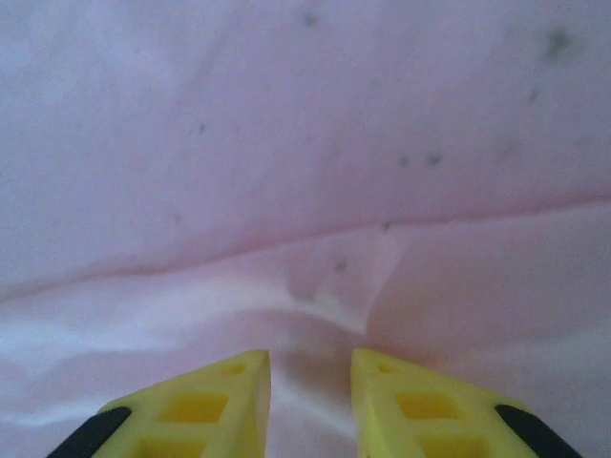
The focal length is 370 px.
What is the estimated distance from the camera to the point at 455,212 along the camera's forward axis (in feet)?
0.266

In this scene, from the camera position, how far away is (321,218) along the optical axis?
9.4 centimetres

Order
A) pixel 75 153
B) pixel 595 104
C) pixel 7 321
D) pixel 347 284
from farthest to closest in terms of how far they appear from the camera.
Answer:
pixel 7 321
pixel 75 153
pixel 347 284
pixel 595 104

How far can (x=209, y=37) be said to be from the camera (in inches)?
3.86

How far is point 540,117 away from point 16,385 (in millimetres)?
213

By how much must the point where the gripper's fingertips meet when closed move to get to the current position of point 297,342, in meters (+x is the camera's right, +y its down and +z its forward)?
(-0.004, -0.003, 0.008)

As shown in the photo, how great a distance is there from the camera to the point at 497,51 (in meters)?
0.074

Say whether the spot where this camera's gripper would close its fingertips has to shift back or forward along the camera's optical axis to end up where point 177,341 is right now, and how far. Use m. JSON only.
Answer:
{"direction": "forward", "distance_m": 0.022}

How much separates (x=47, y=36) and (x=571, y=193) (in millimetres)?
156

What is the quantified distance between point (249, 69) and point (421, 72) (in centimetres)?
4.3

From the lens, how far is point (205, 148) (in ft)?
0.339

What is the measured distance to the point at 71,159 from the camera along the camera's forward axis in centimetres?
12.5

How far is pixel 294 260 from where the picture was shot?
98 millimetres

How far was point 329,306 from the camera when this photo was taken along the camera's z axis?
0.314ft

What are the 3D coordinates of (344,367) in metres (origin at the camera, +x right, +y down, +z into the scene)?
(0.009, 0.038, 0.099)

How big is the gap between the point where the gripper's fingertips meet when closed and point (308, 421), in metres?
0.024

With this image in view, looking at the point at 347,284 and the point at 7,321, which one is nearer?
the point at 347,284

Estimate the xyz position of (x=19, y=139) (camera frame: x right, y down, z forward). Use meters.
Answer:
(-0.106, -0.031, 0.135)

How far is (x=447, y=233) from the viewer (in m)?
0.083

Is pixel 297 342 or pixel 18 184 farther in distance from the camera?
pixel 18 184

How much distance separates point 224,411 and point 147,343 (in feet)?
0.230

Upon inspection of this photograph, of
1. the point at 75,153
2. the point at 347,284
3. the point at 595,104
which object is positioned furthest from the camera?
the point at 75,153

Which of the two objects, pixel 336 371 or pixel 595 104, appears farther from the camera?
pixel 336 371

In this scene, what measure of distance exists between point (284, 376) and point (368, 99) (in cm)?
7.7

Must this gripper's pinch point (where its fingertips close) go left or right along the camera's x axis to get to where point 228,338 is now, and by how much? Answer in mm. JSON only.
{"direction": "left", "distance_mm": 24}

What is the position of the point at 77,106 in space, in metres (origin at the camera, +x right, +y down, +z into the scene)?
(-0.076, -0.039, 0.121)
